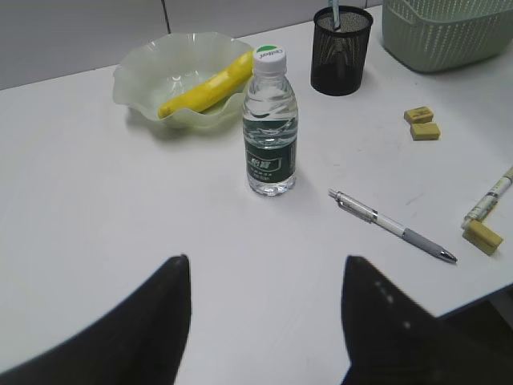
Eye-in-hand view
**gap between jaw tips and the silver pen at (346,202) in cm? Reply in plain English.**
33.4 centimetres away.

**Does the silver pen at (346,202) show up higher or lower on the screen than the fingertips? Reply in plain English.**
In the photo, the silver pen at (346,202) appears higher than the fingertips.

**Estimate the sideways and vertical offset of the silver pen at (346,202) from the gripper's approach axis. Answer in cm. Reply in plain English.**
The in-plane displacement from the gripper axis to the silver pen at (346,202) amounts to 9.6 centimetres to the right and 11.1 centimetres down.

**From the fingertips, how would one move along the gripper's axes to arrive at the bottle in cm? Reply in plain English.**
Approximately 0.8 centimetres to the right, 0.0 centimetres up and 26.9 centimetres forward.

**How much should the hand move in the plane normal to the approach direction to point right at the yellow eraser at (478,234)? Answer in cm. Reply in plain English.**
In the gripper's frame, pointing the fingers straight at the yellow eraser at (478,234) calls for a shift of 21.6 centimetres to the right and 12.1 centimetres down.

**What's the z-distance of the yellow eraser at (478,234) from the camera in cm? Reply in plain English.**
About 39.4 centimetres.

